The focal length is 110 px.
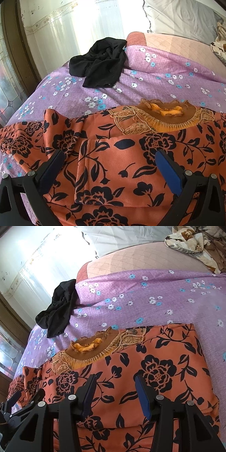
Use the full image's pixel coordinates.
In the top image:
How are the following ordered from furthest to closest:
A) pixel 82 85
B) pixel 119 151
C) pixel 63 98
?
1. pixel 82 85
2. pixel 63 98
3. pixel 119 151

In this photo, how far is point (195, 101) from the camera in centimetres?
27.0

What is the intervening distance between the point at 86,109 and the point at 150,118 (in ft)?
0.564

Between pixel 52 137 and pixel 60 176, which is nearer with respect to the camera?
pixel 60 176

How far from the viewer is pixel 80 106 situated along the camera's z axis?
1.002ft

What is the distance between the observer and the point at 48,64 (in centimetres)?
85.0

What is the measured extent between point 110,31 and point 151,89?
602mm

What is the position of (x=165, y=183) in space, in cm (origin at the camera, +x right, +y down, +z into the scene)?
(7.6, 9.8, 11.4)

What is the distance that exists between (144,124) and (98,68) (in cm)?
29.7

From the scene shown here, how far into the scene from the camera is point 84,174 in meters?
0.144

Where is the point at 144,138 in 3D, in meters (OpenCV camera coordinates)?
(0.056, 0.044, 0.176)

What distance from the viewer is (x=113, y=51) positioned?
50.7 cm

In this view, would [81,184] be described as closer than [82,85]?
Yes

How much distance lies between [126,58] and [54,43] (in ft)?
2.344

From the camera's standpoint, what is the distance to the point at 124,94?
0.334 metres

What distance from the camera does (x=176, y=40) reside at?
382 mm

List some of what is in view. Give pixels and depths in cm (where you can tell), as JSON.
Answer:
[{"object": "purple flowered bedsheet", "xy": [161, 83], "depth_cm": 35.7}, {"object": "spread sleeve", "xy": [22, 137], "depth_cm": 19.0}, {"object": "peach quilted cover", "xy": [175, 43], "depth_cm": 37.9}, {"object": "grey-white pillow", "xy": [179, 15]}]

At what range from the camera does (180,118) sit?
214 millimetres
